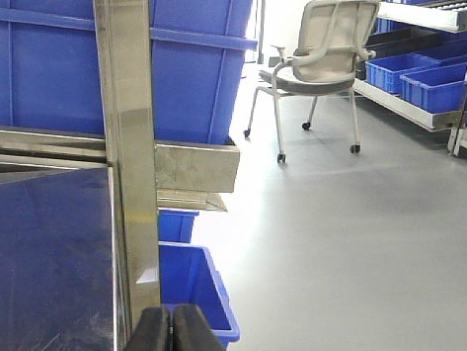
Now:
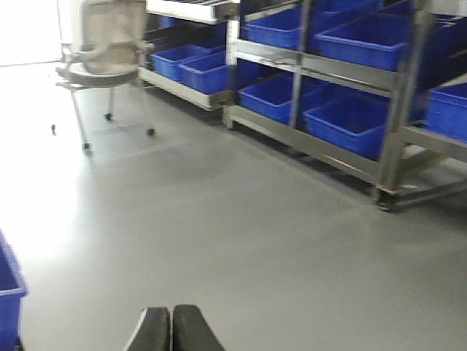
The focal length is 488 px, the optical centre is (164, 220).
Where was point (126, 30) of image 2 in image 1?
[349, 35]
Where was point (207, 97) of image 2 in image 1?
[431, 116]
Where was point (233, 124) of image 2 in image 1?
[460, 150]
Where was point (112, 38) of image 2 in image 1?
[331, 43]
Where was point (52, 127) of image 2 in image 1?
[245, 132]
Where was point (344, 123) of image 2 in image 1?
out of view
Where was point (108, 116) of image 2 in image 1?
[305, 125]
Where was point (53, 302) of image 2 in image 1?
[240, 330]
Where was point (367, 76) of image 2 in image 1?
out of view
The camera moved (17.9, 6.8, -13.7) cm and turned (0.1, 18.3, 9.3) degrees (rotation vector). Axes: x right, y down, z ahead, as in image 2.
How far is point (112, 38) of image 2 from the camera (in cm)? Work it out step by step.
Same point in image 1: (331, 43)
Lens distortion: small
With the camera's turn undone = (331, 43) rotated by (-0.1, -18.3, -9.3) degrees = (141, 41)
Disparity in x = 141 - 112 = 29 px
Pixels from centre = 141 - 164 = -23 px
Depth = (focal length * move right - pixels from centre * move ahead) / disparity = (488 * 17.9 - (-23) * (-13.7)) / 29 = (8735.2 - 315.1) / 29 = 8420.1 / 29 = 290.3 cm
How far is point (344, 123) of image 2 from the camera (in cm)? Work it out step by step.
Same point in image 1: out of view, so can't triangulate
Depth by eye ≈ 273.5 cm
